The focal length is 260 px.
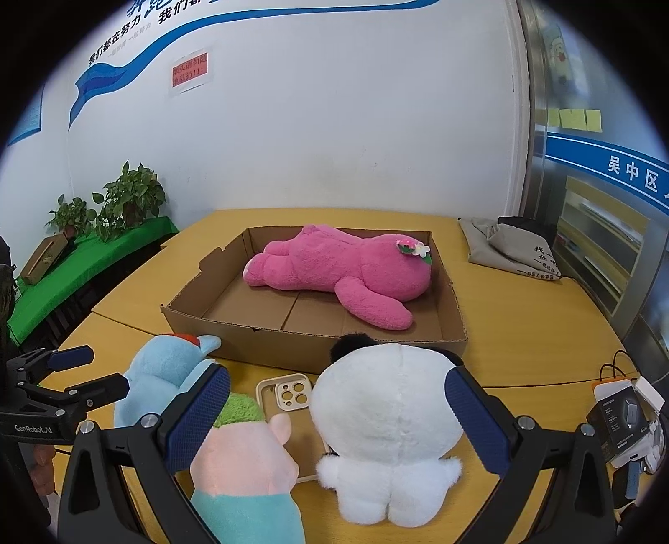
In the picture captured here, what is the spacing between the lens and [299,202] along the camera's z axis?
1.03m

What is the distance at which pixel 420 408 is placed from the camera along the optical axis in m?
0.18

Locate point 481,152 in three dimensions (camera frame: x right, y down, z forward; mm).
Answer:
(549, -522, 765)

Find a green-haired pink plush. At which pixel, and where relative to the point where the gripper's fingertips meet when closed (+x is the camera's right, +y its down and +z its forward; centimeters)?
[243,465], offset (-7.4, 10.0, 2.9)

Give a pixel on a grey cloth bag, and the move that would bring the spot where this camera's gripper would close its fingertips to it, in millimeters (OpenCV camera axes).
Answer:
(514, 251), offset (495, -143, 459)

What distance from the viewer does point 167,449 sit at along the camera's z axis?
54 mm

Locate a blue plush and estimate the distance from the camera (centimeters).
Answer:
[167, 373], 24.6 centimeters

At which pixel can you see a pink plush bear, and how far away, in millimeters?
(339, 270), 441 millimeters

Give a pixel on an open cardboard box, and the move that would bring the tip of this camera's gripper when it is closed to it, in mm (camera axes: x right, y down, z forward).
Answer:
(251, 343), offset (-114, 35, 196)

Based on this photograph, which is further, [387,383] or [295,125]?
[295,125]

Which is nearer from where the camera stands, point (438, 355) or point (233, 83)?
point (438, 355)

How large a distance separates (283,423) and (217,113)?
3.871 ft

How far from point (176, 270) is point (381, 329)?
575 mm

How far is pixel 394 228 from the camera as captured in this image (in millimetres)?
819

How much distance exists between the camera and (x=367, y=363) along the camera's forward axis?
221 millimetres

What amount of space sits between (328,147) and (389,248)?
2.210ft

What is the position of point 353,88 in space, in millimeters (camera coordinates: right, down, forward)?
(63, -732, 728)

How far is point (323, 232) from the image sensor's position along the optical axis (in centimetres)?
47.8

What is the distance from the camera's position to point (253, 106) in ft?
2.66

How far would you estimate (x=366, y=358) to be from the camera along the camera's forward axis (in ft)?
0.75

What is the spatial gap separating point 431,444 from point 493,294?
0.43m

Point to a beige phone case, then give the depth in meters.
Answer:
(289,396), 0.320 meters

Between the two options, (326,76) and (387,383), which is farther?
(326,76)
